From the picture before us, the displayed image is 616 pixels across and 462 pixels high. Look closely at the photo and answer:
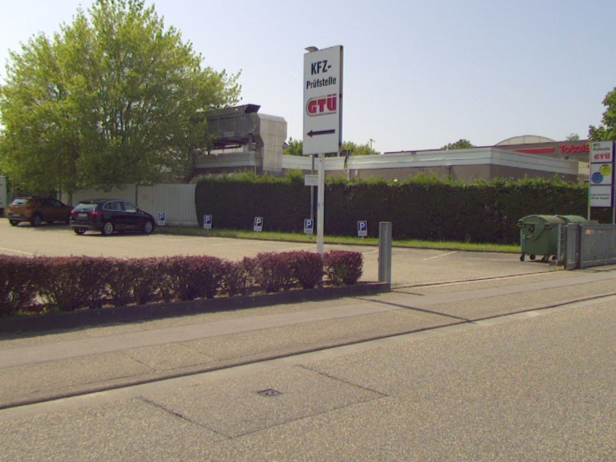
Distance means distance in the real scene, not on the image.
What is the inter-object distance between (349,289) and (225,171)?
72.3 feet

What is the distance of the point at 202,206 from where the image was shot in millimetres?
32133

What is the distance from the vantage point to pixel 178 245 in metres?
21.5

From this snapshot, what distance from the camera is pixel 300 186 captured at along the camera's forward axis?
30.5 meters

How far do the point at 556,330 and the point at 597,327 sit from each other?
29.0 inches

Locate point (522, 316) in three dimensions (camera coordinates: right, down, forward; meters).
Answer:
(3.36, 1.28, 10.01)

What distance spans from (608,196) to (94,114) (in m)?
24.8

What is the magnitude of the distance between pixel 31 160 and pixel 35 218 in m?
2.99

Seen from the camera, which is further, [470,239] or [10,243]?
[470,239]

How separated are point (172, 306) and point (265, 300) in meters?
1.69

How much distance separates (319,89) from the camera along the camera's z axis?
1111 centimetres

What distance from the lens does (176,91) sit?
3368 centimetres

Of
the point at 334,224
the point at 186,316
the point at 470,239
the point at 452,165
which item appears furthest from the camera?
the point at 452,165

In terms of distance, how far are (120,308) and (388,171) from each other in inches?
1120

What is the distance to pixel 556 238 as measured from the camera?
65.9ft

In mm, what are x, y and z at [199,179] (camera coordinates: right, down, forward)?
(-5833, -2653, 32478)

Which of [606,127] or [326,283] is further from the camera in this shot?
[606,127]

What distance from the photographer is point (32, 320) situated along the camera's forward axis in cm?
698

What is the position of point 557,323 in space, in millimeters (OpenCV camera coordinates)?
(3643, 1297, 9356)

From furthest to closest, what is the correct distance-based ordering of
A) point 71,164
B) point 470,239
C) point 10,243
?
point 71,164
point 470,239
point 10,243

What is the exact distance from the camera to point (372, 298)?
10.7 meters

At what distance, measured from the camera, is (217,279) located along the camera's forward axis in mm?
9198

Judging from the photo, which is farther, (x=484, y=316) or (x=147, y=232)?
(x=147, y=232)
